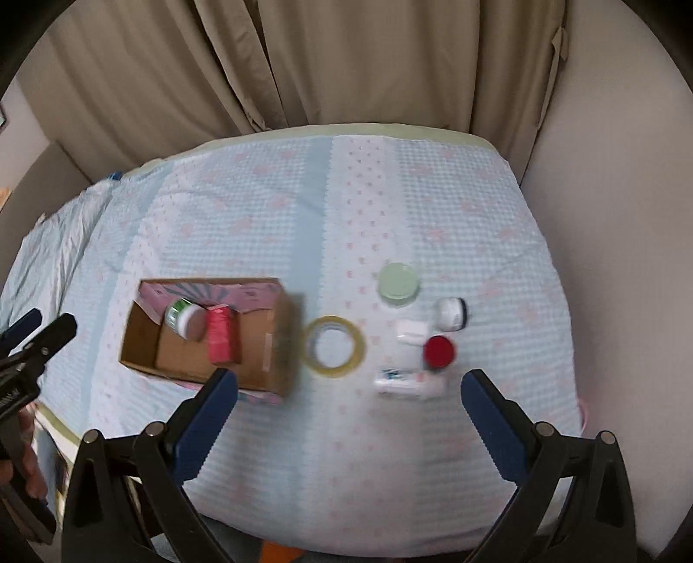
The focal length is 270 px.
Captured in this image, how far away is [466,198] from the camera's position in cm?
55.2

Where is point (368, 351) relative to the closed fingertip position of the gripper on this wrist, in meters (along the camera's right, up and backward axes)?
(0.036, -0.056, -0.304)

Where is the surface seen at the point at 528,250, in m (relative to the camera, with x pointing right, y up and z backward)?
(0.405, 0.102, -0.485)

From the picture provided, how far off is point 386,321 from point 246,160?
621 millimetres

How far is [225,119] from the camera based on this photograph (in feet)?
2.481

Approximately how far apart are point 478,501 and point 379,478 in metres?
0.179

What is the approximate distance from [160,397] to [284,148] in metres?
0.718

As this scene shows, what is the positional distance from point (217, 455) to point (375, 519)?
0.285m

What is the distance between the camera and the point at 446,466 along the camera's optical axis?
0.331m

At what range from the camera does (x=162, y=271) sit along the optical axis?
0.541m

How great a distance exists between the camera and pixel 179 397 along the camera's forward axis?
409mm

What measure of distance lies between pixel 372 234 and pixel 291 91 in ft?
2.143

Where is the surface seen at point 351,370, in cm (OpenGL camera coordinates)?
(0.9, -12.0, -42.1)

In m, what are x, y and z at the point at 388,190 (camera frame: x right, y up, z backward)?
(0.098, 0.243, -0.576)

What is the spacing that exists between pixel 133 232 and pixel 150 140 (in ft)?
1.695

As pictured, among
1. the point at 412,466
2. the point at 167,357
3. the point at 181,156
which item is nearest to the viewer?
the point at 412,466

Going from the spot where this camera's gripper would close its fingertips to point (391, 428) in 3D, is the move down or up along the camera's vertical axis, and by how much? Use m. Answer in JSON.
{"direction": "down", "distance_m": 0.168}

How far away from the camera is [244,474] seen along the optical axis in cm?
34.8

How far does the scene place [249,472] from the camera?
350 mm

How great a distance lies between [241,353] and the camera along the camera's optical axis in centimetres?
44.4

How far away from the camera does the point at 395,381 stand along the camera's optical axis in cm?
36.7

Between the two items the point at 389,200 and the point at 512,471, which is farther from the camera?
the point at 389,200

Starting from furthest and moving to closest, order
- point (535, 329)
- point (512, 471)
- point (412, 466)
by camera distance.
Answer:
point (535, 329)
point (412, 466)
point (512, 471)

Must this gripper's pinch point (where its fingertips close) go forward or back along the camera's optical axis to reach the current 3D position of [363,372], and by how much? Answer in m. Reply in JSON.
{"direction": "forward", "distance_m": 0.291}

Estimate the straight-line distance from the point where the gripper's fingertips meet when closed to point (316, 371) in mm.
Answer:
311

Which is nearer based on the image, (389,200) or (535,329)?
(535,329)
